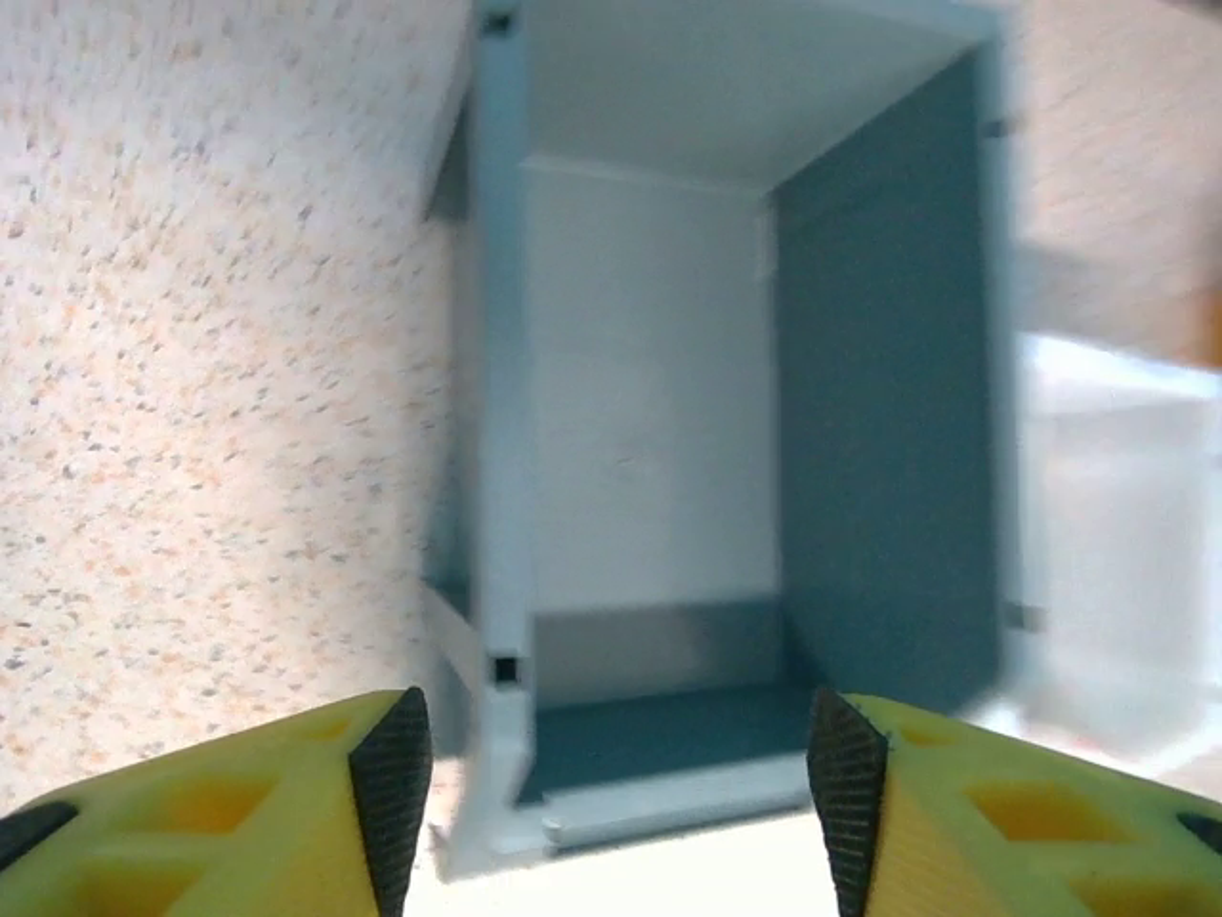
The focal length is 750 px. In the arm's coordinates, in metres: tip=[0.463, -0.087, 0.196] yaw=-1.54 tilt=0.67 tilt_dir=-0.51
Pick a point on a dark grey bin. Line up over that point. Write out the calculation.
Dark grey bin: pixel (728, 211)
Going straight down, the gripper lands at: (506, 651)
Error right in the picture ≈ 0.114 m
Error up in the picture ≈ 0.152 m
Picture right, in the arm's axes = (cos(yaw), sin(yaw)) = (cos(-1.54), sin(-1.54)) = (0.031, -1.000)
Picture up, in the arm's axes = (-sin(yaw), cos(yaw)) = (1.000, 0.031)
Move = error right × picture right + error up × picture up = 0.114 × (0.031, -1.000) + 0.152 × (1.000, 0.031) = (0.156, -0.109) m
Goal = tip + move = (0.463, -0.087) + (0.156, -0.109) = (0.619, -0.196) m
Length of the move = √(0.156² + (-0.109)²) = 0.190 m
Lined up already (within 0.02 m)? 0.190 ≥ 0.02, so no
